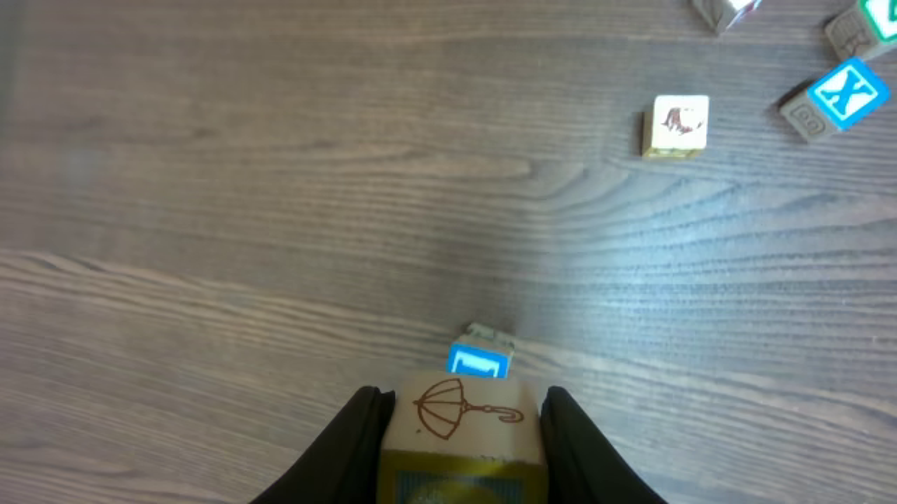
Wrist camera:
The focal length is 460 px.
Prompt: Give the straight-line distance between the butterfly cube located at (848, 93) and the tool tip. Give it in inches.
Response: 12 in

